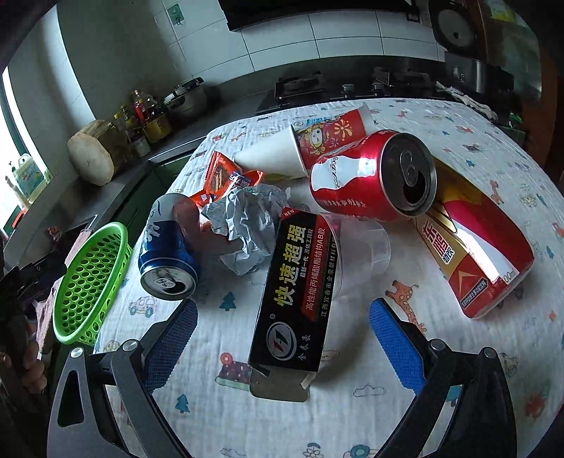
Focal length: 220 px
How far is the point at x=369, y=72 from me, looking through this camera?
=> roughly 75.6 centimetres
Distance between the red cola can located at x=370, y=176 and the blue can located at x=166, y=247 please
=> roughly 16.8 centimetres
distance from the orange wrapper located at x=222, y=176 to the black glue box located at x=300, y=282?
=> roughly 17.2 centimetres
What's the depth of the paper cup located at x=317, y=141 in this frame?
=> roughly 22.1 centimetres
Looking at this photo, what's the depth of the printed cloth located at x=353, y=405?
=> roughly 10.9 centimetres
Could you estimate how far the orange wrapper located at x=222, y=176 is from the camera?
=> roughly 24.5 centimetres
So how far is the printed cloth located at x=353, y=405 from the point at x=156, y=392?
=> roughly 17.0 centimetres
How far away from the viewer does the black glue box located at x=300, y=282 sit?
=> roughly 13.3 centimetres
